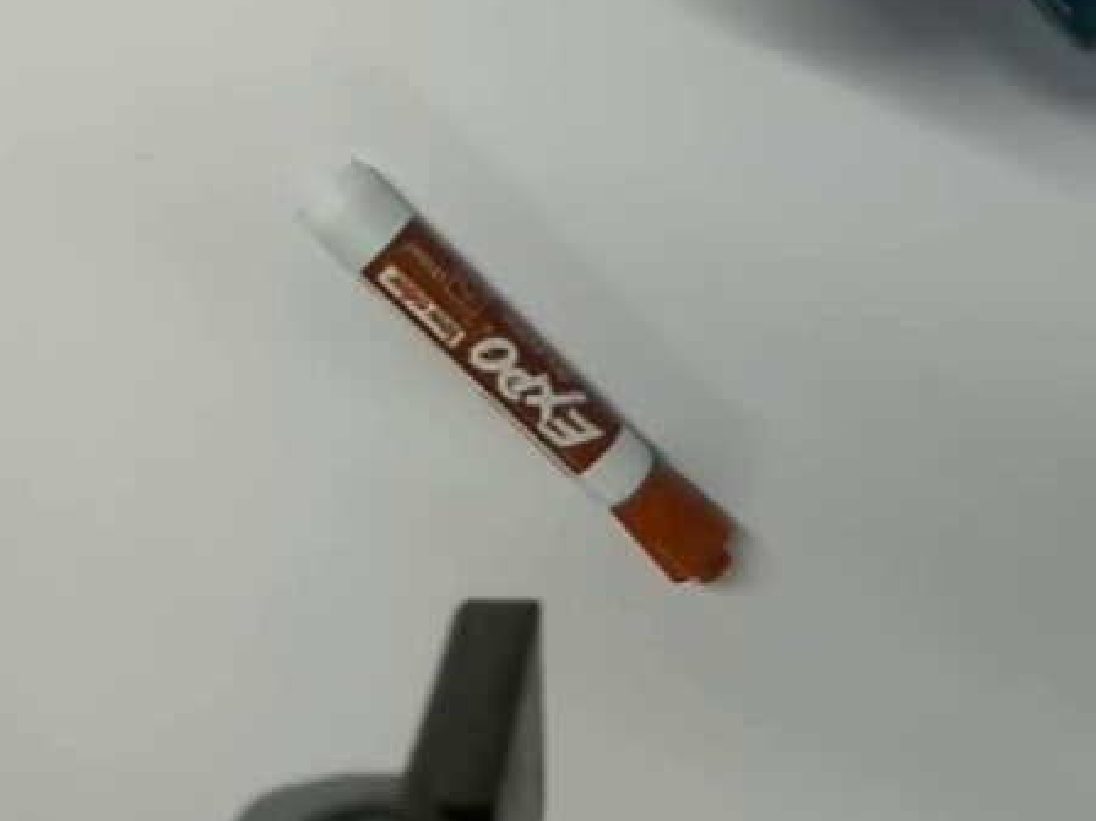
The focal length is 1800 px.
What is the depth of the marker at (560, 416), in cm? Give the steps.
Physical size: about 12.1 cm
Endpoints: (322, 180), (719, 574)
Size in the image = sqrt((719 - 322)^2 + (574 - 180)^2) = 559 px
Depth = focal length * physical size / size in the image = 1800 * 12.1 / 559 = 39.0 cm
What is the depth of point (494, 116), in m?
0.376
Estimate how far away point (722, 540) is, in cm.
40.2
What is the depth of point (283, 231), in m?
0.389
